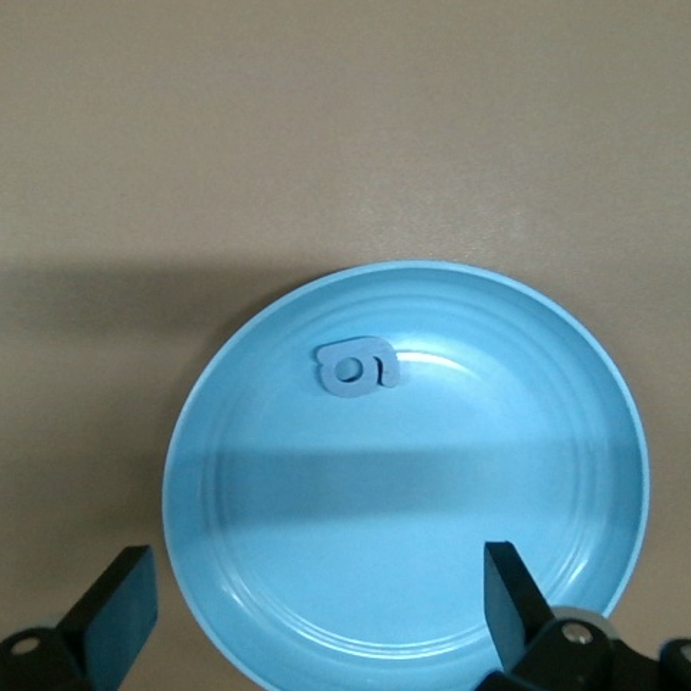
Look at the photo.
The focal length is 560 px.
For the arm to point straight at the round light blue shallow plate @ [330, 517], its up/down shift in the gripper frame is 2cm down.
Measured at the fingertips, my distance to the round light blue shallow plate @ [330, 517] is 8cm.
